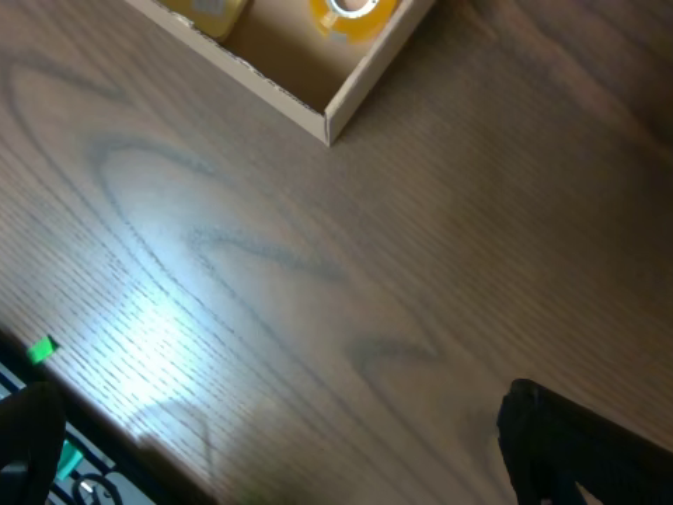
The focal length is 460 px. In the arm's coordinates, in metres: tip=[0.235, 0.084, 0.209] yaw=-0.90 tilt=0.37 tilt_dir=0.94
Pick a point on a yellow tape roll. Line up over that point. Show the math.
Yellow tape roll: at (352, 25)
Going straight down, the gripper lands at: (310, 277)
Error right in the image ≈ 0.026 m
Error up in the image ≈ 0.158 m
Image right, in the arm's axes = (cos(yaw), sin(yaw)) = (cos(-0.90), sin(-0.90)) = (0.622, -0.783)
Image up, in the arm's axes = (-sin(yaw), cos(yaw)) = (0.783, 0.622)
Move = error right * image right + error up * image up = 0.026 * (0.622, -0.783) + 0.158 * (0.783, 0.622) = (0.140, 0.078) m
Goal = tip + move = (0.235, 0.084) + (0.140, 0.078) = (0.375, 0.162) m
Length of the move = sqrt(0.140^2 + 0.078^2) = 0.160 m
Already lined up (within 0.02 m)? 0.160 >= 0.02, so no
